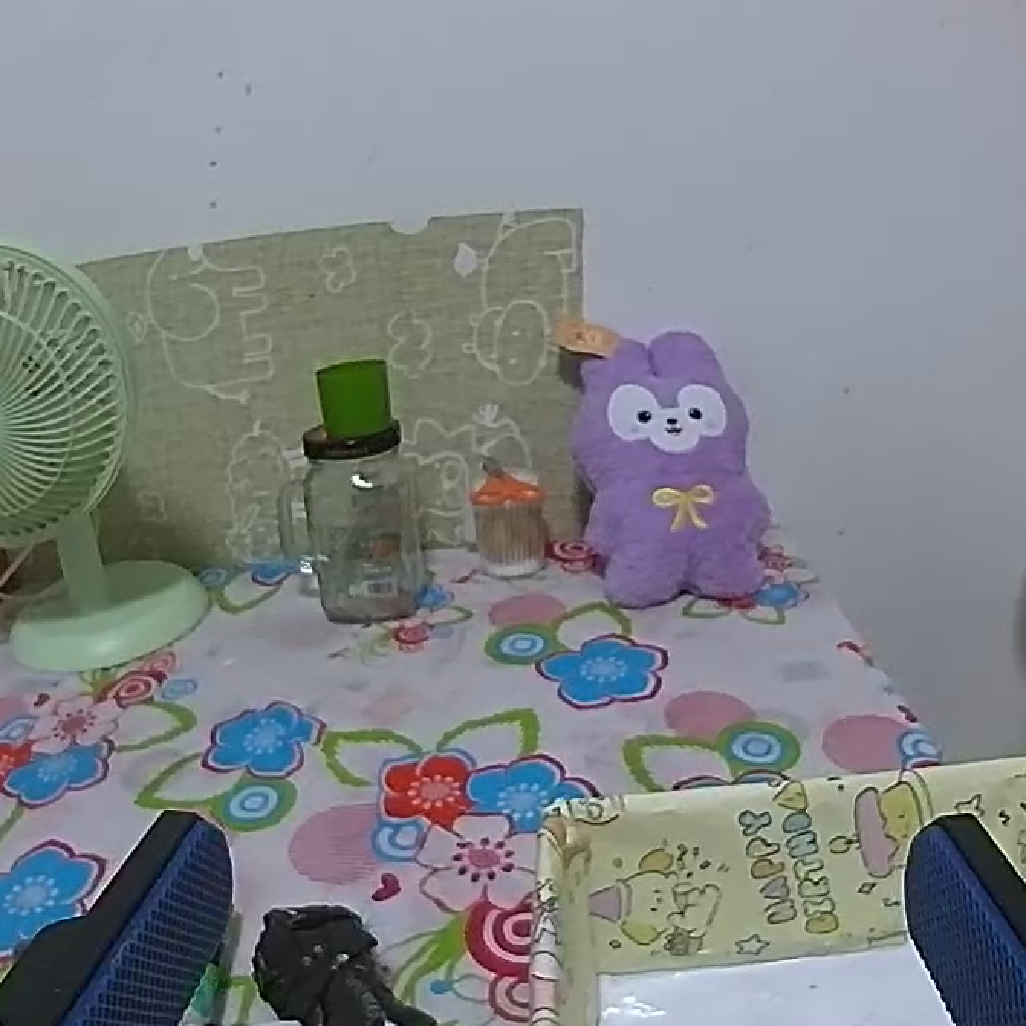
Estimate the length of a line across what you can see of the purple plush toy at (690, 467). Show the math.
Actual size: about 12.0 cm
Edge pixels: (590, 482), (746, 459)
Size in pixels = sqrt((746 - 590)^2 + (482 - 459)^2) = 158 px
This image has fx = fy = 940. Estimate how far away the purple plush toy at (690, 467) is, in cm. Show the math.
Distance from the camera = focal length * actual size / size in pixels = 940 * 12.0 / 158 = 71.4 cm
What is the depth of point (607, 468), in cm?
70.5
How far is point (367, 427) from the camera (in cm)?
64.6
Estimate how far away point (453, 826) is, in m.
0.47
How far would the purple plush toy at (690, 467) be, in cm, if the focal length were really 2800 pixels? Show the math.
Distance from the camera = focal length * actual size / size in pixels = 2800 * 12.0 / 158 = 212.7 cm
